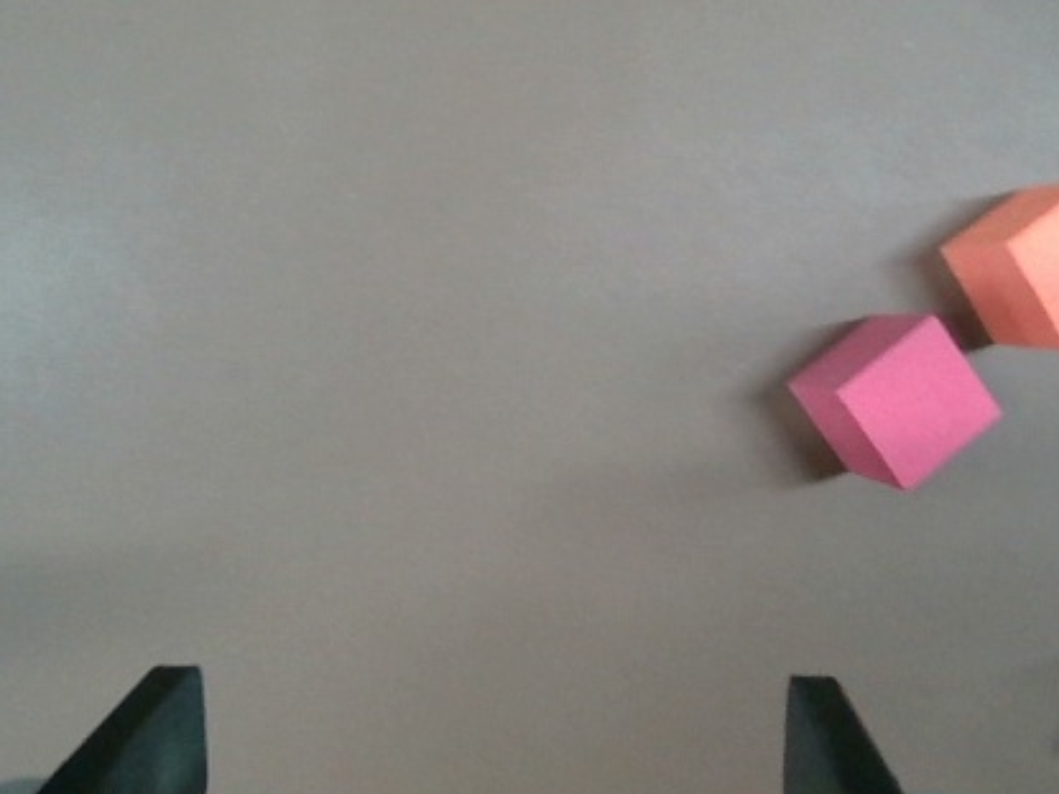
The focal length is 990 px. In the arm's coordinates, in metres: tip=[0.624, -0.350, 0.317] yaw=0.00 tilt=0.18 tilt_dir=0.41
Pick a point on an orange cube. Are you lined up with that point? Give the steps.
Orange cube: pixel (1050, 264)
Spot straight below the gripper: (432, 467)
Offset right in the image: about 0.290 m
Offset up in the image: about 0.094 m
Image right, in the arm's axes = (cos(yaw), sin(yaw)) = (cos(0.00), sin(0.00)) = (1.000, 0.000)
Image up, in the arm's axes = (-sin(yaw), cos(yaw)) = (0.000, 1.000)
Move = offset right * image right + offset up * image up = 0.290 * (1.000, 0.000) + 0.094 * (0.000, 1.000) = (0.290, 0.094) m
Target = tip + move = (0.624, -0.350) + (0.290, 0.094) = (0.914, -0.256) m
Distance to move = sqrt(0.290^2 + 0.094^2) = 0.305 m
Lined up (within 0.02 m)? 0.305 >= 0.02, so no
